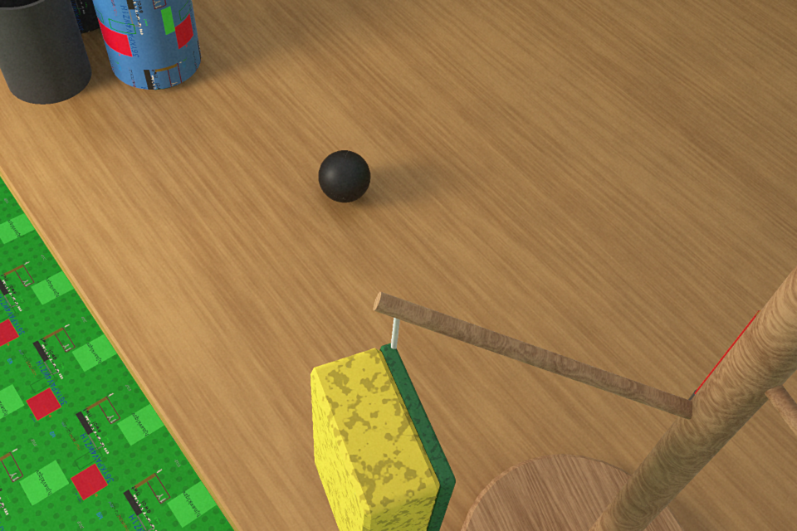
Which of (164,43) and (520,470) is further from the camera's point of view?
(164,43)

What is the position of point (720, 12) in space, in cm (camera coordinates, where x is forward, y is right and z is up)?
(87.2, 33.6, 26.5)

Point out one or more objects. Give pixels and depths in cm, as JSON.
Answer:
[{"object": "sponge", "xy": [377, 445], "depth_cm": 30.6}]

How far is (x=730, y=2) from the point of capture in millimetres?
883

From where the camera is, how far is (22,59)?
69.4cm

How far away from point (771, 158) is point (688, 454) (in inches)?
19.46

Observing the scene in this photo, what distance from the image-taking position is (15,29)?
0.669m

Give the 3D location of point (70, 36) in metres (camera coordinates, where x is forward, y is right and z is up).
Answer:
(0.708, -0.278, 0.194)

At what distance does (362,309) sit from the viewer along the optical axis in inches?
24.94

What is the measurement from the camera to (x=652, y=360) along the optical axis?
62.4cm

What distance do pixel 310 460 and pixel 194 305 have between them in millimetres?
153

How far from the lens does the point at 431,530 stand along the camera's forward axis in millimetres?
341

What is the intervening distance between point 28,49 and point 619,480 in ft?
1.869

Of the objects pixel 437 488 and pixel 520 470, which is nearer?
pixel 437 488

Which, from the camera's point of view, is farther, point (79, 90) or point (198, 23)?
point (198, 23)

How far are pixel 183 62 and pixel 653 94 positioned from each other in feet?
1.435

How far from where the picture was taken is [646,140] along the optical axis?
75.6 cm

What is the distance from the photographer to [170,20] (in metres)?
0.699
